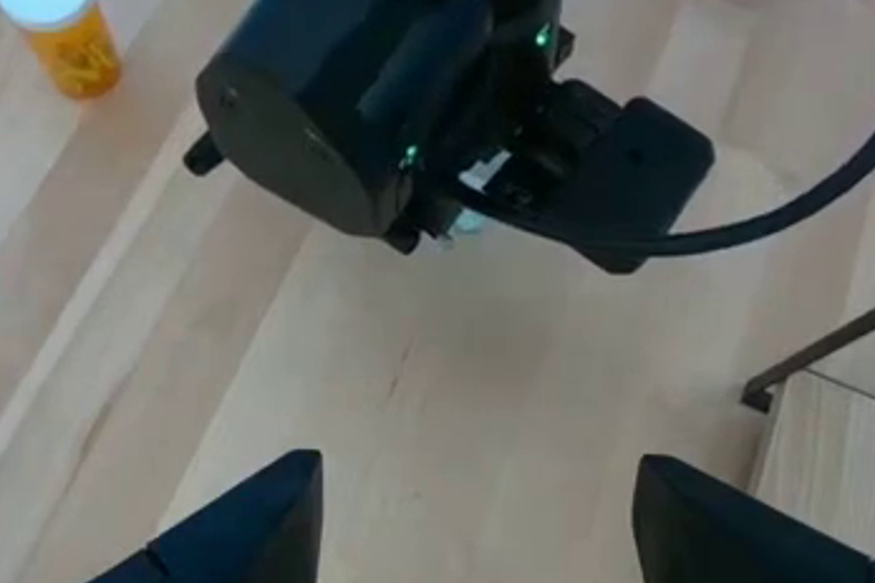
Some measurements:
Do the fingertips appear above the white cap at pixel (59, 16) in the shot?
no
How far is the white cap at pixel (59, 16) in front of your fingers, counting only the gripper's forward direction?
about 328 mm
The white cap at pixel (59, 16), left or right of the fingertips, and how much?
181 mm left
